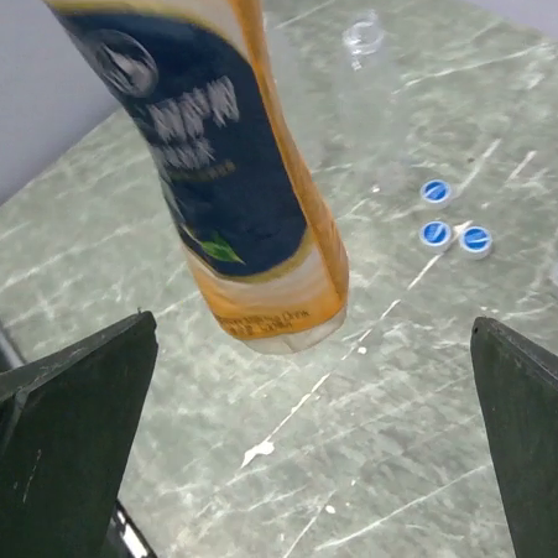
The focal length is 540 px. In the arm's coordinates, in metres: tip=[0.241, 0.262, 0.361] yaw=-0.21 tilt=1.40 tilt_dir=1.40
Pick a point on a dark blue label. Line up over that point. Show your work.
Dark blue label: pixel (177, 76)
Where the gripper would land: (419, 490)
Error right in the picture ≈ -0.028 m
Error up in the picture ≈ 0.060 m
Picture right, in the arm's axes = (cos(yaw), sin(yaw)) = (cos(-0.21), sin(-0.21)) = (0.978, -0.208)
Picture up, in the arm's axes = (-sin(yaw), cos(yaw)) = (0.208, 0.978)
Move = error right × picture right + error up × picture up = -0.028 × (0.978, -0.208) + 0.060 × (0.208, 0.978) = (-0.015, 0.065) m
Goal = tip + move = (0.241, 0.262) + (-0.015, 0.065) = (0.226, 0.327) m
Length of the move = √((-0.015)² + 0.065²) = 0.067 m
Already lined up (within 0.02 m)? 0.067 ≥ 0.02, so no
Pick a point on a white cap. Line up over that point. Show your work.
White cap: pixel (436, 233)
Where the gripper would land: (419, 490)
Error right in the picture ≈ 0.038 m
Error up in the picture ≈ 0.240 m
Picture right, in the arm's axes = (cos(yaw), sin(yaw)) = (cos(-0.21), sin(-0.21)) = (0.978, -0.208)
Picture up, in the arm's axes = (-sin(yaw), cos(yaw)) = (0.208, 0.978)
Move = error right × picture right + error up × picture up = 0.038 × (0.978, -0.208) + 0.240 × (0.208, 0.978) = (0.087, 0.227) m
Goal = tip + move = (0.241, 0.262) + (0.087, 0.227) = (0.328, 0.489) m
Length of the move = √(0.087² + 0.227²) = 0.243 m
Already lined up (within 0.02 m)? 0.243 ≥ 0.02, so no
